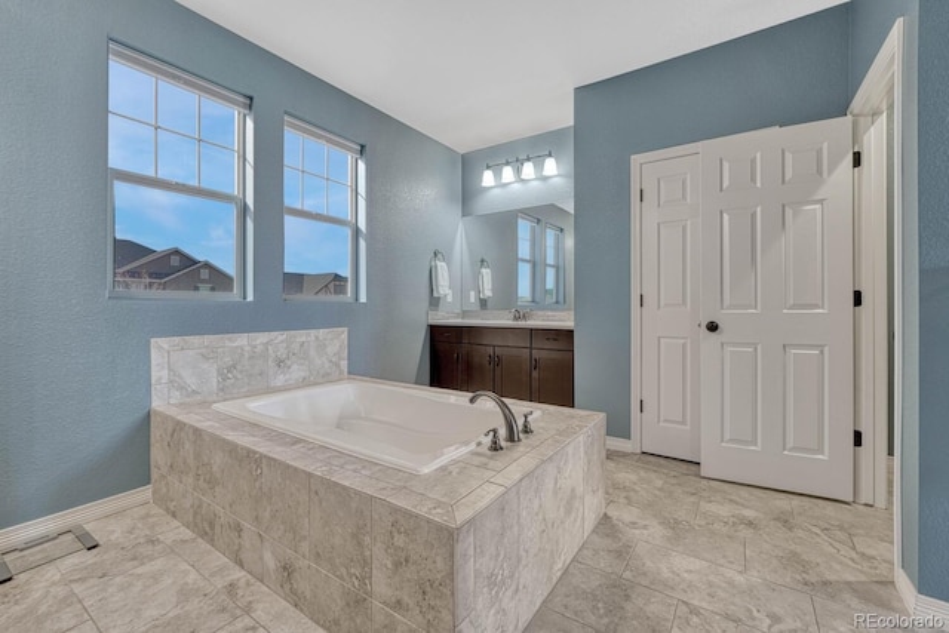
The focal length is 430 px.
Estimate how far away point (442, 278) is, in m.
4.133
